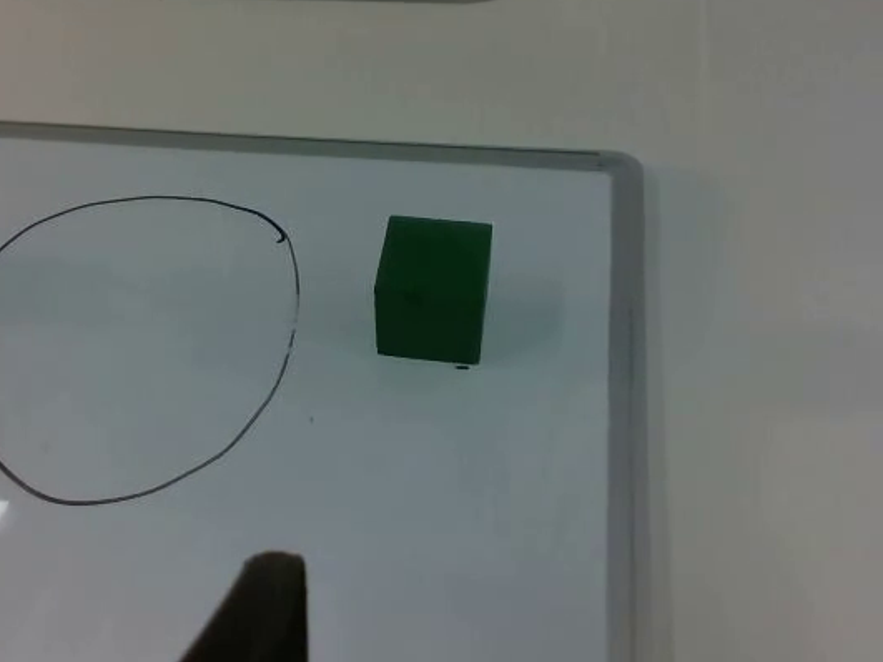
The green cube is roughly 5 centimetres across.
